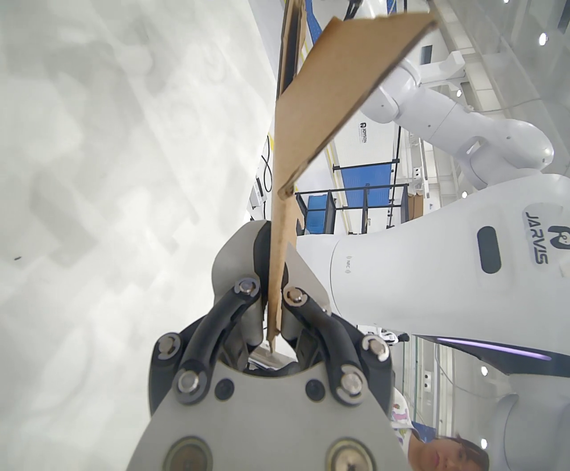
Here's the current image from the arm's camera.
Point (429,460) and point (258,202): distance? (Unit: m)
Best guess: 1.478 m.
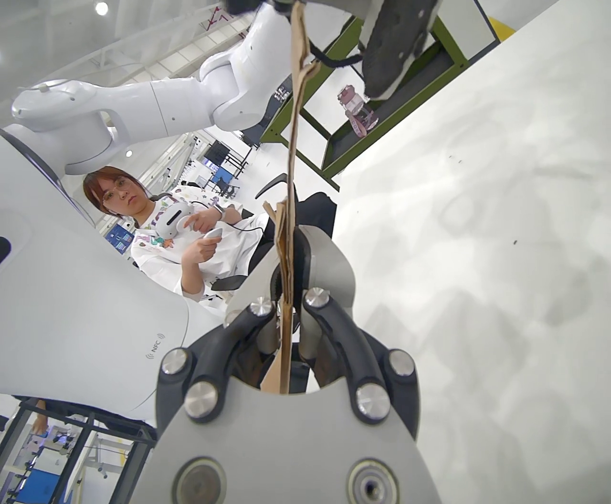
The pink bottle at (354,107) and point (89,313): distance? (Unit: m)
Best guess: 1.036 m.
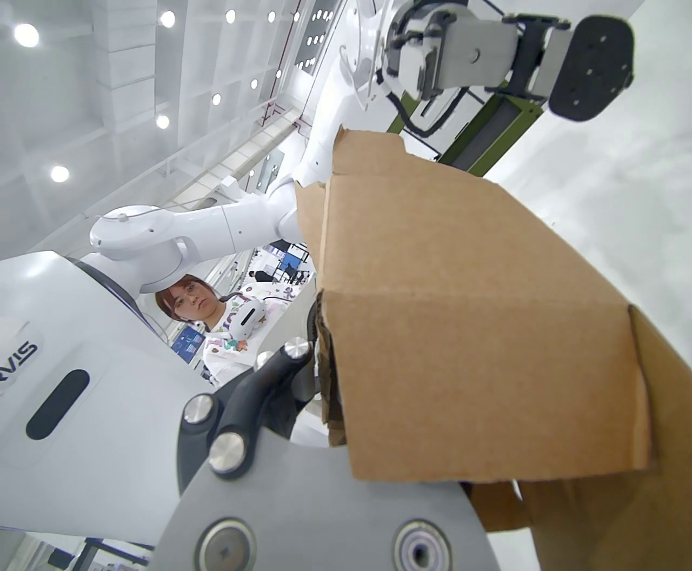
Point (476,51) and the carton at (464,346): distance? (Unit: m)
Best guess: 0.205 m.
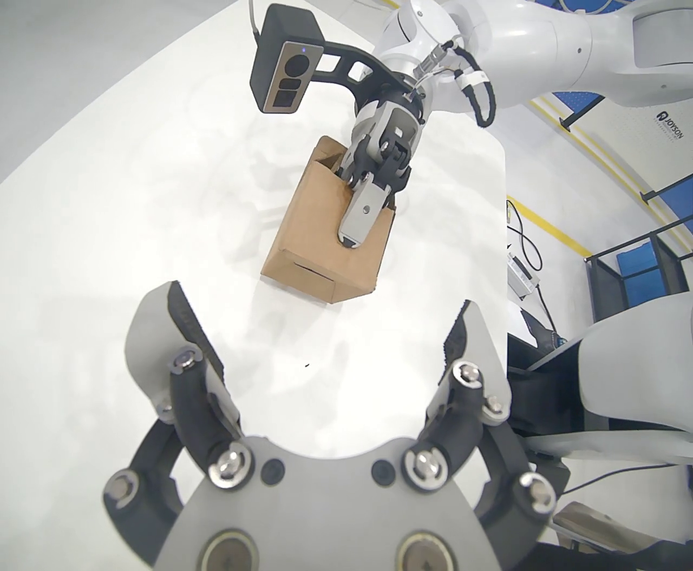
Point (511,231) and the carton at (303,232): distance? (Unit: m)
Best guess: 1.730 m.
